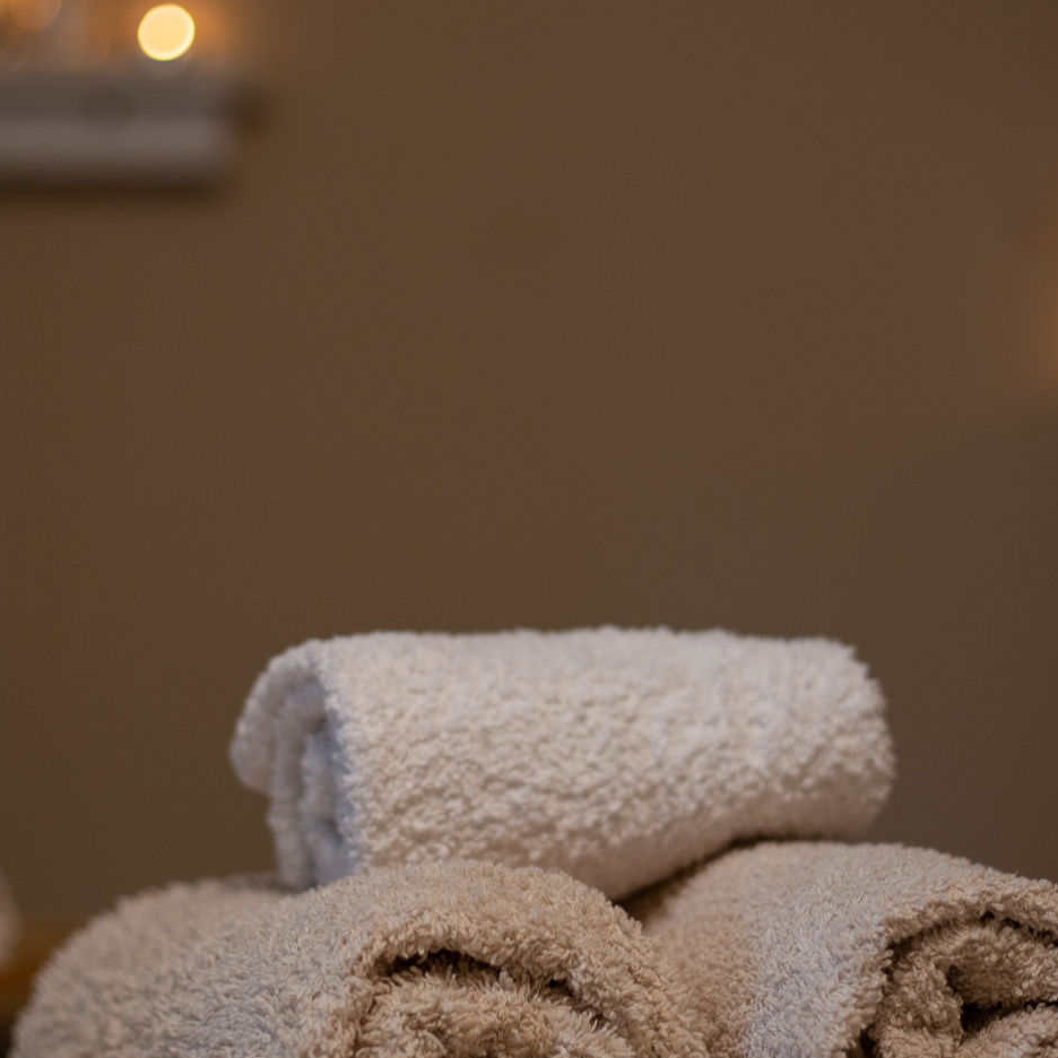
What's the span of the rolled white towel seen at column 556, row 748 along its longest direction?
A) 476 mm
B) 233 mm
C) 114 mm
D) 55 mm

B) 233 mm

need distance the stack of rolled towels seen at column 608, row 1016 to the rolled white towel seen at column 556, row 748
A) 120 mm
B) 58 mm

A) 120 mm

